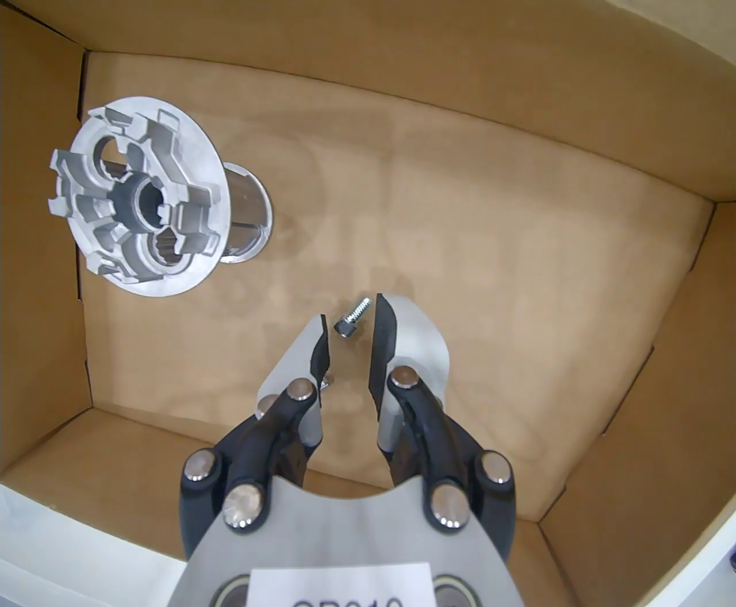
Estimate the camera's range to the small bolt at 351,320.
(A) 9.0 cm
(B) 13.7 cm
(B)
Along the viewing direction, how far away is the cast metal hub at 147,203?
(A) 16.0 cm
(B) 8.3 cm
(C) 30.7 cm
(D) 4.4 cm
(B)
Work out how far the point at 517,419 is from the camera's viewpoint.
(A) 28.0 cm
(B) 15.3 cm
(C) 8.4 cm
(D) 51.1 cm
(B)
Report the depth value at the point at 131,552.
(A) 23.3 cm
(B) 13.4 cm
(A)
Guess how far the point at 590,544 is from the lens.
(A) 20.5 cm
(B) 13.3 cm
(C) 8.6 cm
(B)
